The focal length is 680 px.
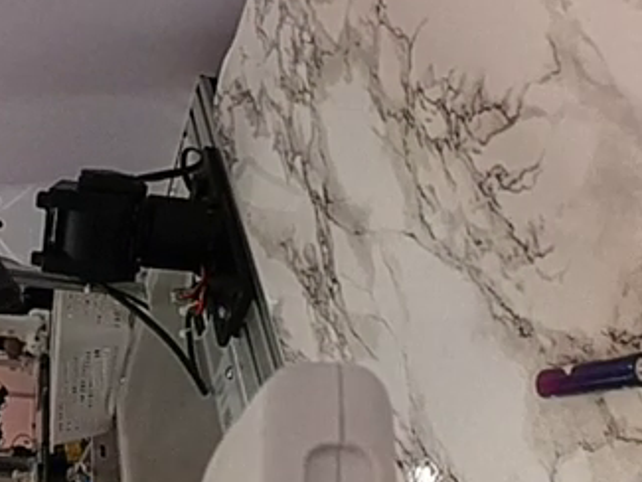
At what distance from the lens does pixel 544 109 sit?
0.240m

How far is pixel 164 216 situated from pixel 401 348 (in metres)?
0.290

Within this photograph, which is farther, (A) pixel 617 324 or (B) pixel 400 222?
(B) pixel 400 222

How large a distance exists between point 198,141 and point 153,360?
275mm

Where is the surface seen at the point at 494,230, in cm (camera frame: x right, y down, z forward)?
(6.8, -0.4, 26.2)

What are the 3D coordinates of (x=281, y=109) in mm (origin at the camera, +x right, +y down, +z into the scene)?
(-28, -95, 486)

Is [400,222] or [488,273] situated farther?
[400,222]

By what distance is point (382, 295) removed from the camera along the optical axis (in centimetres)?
33.4

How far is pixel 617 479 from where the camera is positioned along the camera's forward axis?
192 mm

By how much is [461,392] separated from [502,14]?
0.154 meters

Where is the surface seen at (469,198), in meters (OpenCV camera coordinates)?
(0.062, -0.017, 0.279)

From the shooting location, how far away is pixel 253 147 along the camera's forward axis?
0.530 m

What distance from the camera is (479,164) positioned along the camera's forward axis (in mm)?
274

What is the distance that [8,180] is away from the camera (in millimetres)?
717

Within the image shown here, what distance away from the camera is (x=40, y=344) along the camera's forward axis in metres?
1.373

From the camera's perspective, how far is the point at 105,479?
2300 millimetres

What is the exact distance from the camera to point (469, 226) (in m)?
0.277

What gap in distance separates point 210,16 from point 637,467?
23.10 inches

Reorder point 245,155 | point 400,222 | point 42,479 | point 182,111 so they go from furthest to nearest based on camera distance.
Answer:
point 42,479 > point 182,111 > point 245,155 > point 400,222

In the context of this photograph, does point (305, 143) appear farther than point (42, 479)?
No

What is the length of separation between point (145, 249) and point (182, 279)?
14.8 centimetres

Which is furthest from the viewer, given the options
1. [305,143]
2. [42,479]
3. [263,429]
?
[42,479]

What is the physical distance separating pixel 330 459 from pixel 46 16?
646 millimetres
